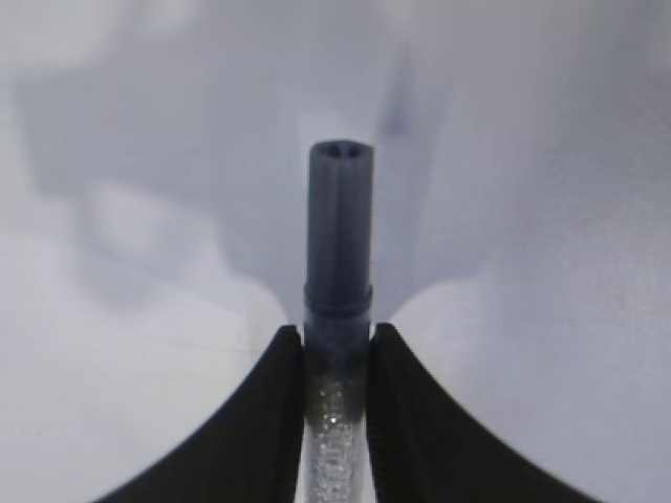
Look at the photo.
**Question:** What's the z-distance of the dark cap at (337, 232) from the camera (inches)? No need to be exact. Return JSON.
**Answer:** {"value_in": 4}

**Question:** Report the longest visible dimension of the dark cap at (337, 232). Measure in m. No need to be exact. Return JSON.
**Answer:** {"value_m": 0.03}

